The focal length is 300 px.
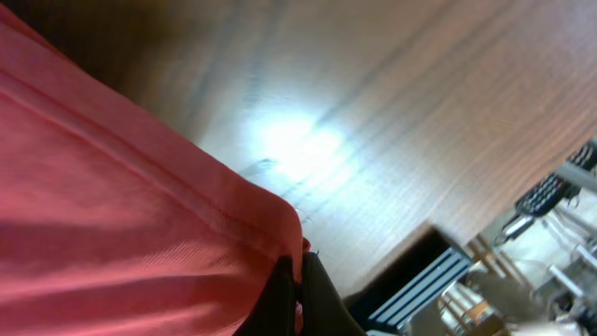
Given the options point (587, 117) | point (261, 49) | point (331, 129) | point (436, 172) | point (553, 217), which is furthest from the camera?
point (553, 217)

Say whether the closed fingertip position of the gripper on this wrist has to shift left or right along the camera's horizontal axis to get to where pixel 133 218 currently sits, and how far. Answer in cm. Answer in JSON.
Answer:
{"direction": "left", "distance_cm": 6.6}

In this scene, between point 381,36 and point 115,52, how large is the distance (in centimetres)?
12.1

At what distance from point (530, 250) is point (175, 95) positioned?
9.106 feet

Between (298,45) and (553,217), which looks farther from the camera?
(553,217)

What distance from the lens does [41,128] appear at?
0.11 m

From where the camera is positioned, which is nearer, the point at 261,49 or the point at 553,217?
the point at 261,49

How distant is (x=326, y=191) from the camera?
19.9 cm

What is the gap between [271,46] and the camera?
0.14 m

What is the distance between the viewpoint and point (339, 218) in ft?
0.71

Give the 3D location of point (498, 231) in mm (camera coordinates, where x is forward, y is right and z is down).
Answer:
(1931, 1306, 420)

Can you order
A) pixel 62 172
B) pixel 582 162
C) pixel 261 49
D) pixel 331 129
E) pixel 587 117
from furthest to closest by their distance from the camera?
1. pixel 582 162
2. pixel 587 117
3. pixel 331 129
4. pixel 261 49
5. pixel 62 172

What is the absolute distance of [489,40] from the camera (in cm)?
17.3

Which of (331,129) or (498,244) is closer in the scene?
(331,129)

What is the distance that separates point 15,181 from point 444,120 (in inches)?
8.77

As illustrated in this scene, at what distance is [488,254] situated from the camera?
4.871 feet

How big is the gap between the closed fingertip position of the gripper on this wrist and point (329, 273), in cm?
16.9

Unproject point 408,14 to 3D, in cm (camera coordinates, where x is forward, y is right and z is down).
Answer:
(15.0, 5.6, -7.6)

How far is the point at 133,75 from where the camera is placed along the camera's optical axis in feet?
0.42

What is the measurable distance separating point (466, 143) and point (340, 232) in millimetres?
112

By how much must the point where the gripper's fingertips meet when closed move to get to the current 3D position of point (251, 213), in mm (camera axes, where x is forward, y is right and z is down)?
(30, -18, -16)

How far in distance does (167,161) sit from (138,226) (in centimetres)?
2.9

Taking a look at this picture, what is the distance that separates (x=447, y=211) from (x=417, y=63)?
0.474 feet

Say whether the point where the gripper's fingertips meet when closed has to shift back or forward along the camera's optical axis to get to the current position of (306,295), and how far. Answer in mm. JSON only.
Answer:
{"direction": "back", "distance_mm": 27}

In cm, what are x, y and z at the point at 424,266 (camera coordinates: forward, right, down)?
(26.1, 11.2, 8.7)

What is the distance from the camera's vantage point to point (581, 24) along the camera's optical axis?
189 millimetres

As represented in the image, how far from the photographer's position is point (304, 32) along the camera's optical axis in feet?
0.46
